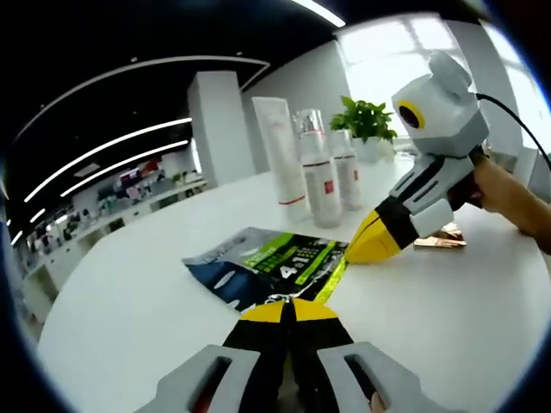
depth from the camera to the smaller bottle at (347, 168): 250 mm
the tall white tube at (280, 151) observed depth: 233 mm
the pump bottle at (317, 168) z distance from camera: 209 mm
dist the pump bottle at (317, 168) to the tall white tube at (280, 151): 59 mm
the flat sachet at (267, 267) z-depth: 169 mm
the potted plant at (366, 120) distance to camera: 756 mm
